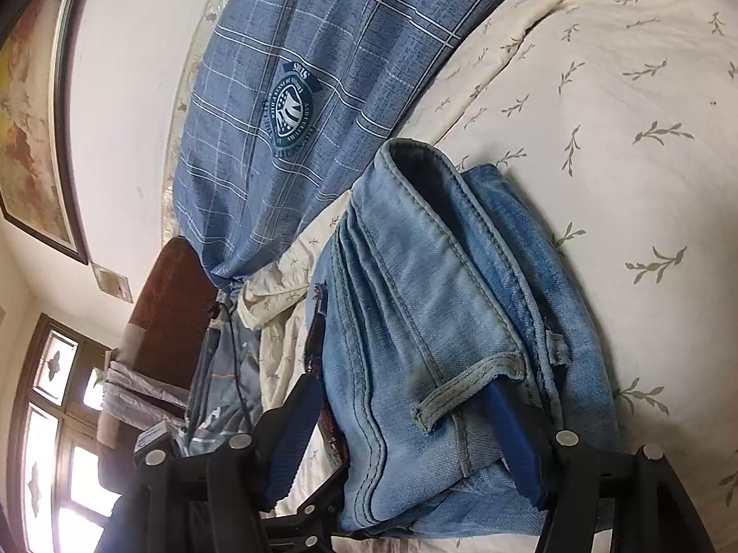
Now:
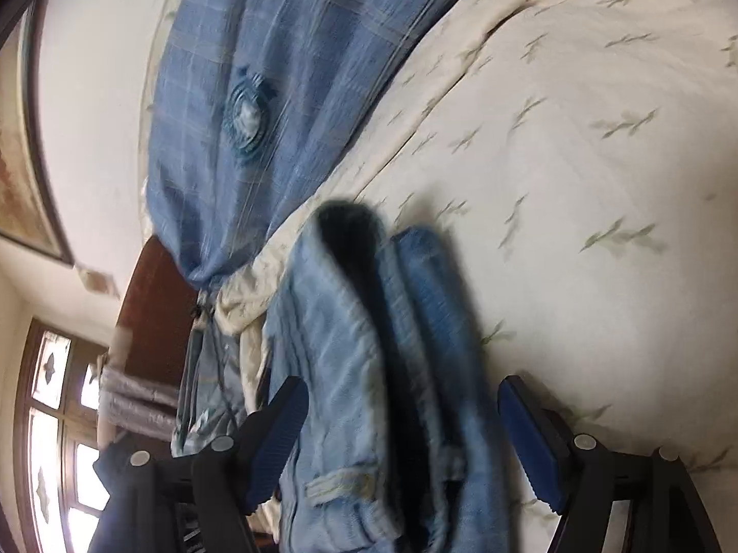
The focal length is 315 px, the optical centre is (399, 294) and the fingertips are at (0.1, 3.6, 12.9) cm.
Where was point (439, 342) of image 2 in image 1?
[521, 243]
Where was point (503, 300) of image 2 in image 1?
[569, 207]
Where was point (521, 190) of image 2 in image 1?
[575, 124]
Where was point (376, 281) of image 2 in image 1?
[451, 204]
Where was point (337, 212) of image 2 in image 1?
[405, 149]
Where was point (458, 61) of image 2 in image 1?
[502, 52]
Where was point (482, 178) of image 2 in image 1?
[538, 127]
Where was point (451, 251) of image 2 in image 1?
[513, 186]
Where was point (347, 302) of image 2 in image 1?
[429, 220]
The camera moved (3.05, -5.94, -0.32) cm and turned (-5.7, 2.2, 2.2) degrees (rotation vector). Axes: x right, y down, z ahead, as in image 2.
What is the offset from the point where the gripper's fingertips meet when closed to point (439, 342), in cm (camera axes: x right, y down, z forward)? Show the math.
Match in image 1: (521, 243)
Lens distortion: small
Without the rotation = (521, 243) rotated by (5.7, -2.2, -2.2) degrees = (507, 207)
Disparity in y = 207 − 342 = -135 px
Pixels from centre = 207 − 294 = -87 px
Depth = (focal length × move down − pixels from centre × move ahead) / disparity = (315 × (-5.94) − (-87) × (-0.32)) / (-135) = (-1871.1 − 27.84) / (-135) = -1898.94 / (-135) = 14.1 cm
Right of the camera = (x − centre x) × depth / focal length = (439 − 399) × 14.1 / 315 = 1.8 cm
Down from the camera = (y − centre y) × depth / focal length = (342 − 294) × 14.1 / 315 = 2.1 cm
Offset = (right, down, depth) − fingertips = (1.8, 2.1, 14.1) − (0.1, 3.6, 12.9) = (1.7, -1.5, 1.2) cm
Would closing now pinch that exact spot? no
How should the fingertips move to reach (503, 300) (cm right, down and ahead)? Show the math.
Match in image 1: (569, 207)
Lens distortion: too large to triangulate
Depth ≈ 13.0 cm
Right of the camera ≈ 4.5 cm
Down from the camera ≈ 0.3 cm
Offset = (right, down, depth) − fingertips = (4.5, 0.3, 13.0) − (0.1, 3.6, 12.9) = (4.4, -3.3, 0.1) cm
Would closing now pinch that exact spot? no
